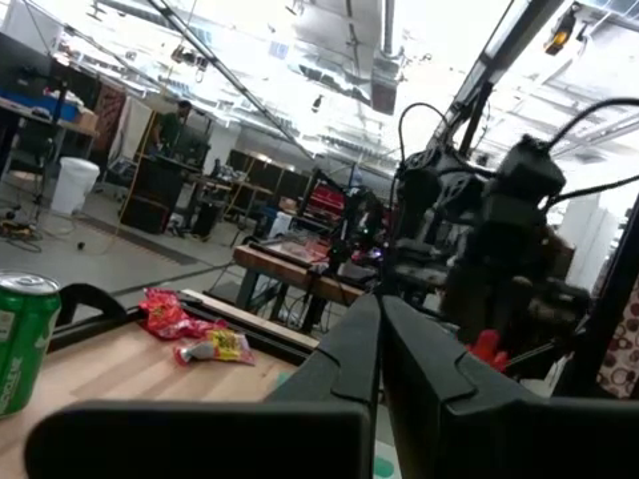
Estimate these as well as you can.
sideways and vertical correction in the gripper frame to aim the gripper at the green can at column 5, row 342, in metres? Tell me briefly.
Move 0.296 metres to the left and 0.147 metres down.

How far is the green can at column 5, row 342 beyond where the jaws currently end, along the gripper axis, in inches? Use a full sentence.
The remaining forward travel before the fingers are even with the green can at column 5, row 342 is 8.4 inches.

